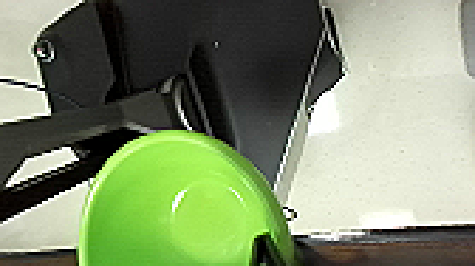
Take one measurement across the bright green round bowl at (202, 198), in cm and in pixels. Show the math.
Physical size ≈ 11.3 cm
Endpoints: (86, 198), (275, 198)
Size in pixels = 275 - 86 = 189 px
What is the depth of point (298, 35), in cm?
39.9
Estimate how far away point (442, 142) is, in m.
0.640
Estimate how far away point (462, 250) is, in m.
0.664
